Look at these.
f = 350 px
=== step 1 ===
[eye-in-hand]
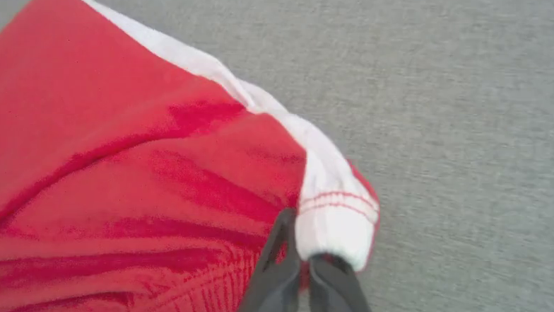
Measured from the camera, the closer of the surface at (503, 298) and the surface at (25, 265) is the surface at (503, 298).
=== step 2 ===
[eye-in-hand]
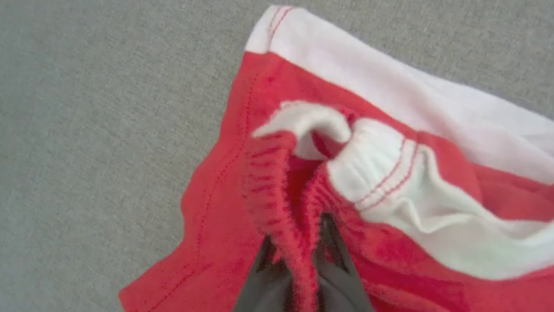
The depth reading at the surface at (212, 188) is 6.4 inches.
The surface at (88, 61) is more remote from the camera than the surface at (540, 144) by 3.6 inches.
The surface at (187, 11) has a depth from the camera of 7.8 inches.
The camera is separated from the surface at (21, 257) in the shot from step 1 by 6.0 inches.
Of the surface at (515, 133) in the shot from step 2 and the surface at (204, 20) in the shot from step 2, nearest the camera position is the surface at (515, 133) in the shot from step 2.
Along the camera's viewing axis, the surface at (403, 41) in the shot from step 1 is 6.7 inches out.
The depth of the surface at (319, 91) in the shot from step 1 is 6.7 inches.
